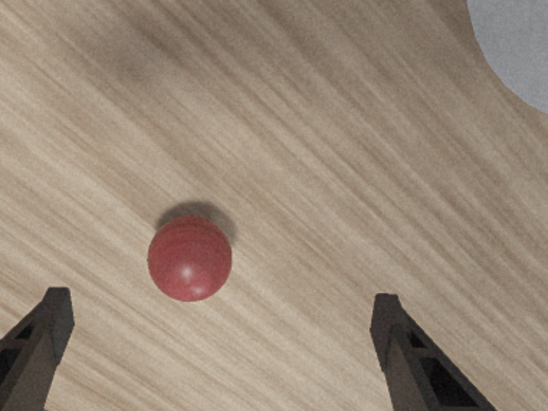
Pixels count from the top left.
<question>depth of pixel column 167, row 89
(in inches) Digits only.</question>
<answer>10.0</answer>
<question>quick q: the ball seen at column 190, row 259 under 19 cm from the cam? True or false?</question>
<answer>false</answer>
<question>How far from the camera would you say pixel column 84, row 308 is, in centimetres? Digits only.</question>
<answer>31.7</answer>
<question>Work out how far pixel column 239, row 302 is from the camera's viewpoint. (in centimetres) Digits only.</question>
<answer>32.4</answer>
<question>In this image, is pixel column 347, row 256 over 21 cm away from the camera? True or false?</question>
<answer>true</answer>
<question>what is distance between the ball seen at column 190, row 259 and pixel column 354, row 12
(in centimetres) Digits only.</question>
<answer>13.4</answer>
